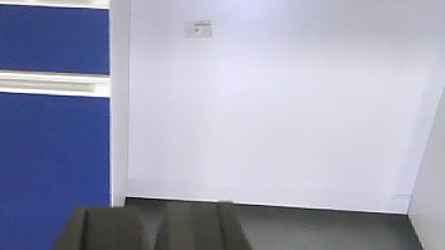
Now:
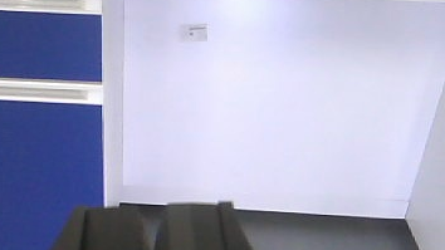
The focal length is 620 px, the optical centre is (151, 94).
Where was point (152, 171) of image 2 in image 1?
[157, 165]
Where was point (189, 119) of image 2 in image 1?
[193, 114]
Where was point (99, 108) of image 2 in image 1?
[107, 101]
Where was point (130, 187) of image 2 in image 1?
[136, 178]
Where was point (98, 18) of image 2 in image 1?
[106, 12]
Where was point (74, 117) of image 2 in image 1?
[82, 109]
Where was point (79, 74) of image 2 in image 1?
[88, 67]
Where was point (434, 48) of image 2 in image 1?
[436, 44]
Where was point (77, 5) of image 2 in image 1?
[85, 0]
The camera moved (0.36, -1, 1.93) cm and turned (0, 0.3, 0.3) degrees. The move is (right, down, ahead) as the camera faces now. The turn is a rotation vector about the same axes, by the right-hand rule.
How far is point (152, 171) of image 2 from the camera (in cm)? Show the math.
In image 1: (157, 165)
Lens distortion: small
With the camera's turn undone = (157, 165) rotated by (0, -0.3, -0.3) degrees = (154, 165)
Shift in y = 165 − 171 = -6 px, too small to triangulate
Estimated depth ≈ 137.4 cm
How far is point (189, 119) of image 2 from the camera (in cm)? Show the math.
In image 1: (193, 114)
Lens distortion: small
With the camera's turn undone = (193, 114) rotated by (0, -0.3, -0.3) degrees = (190, 114)
Shift in y = 114 − 119 = -5 px, too small to triangulate
Estimated depth ≈ 130.6 cm
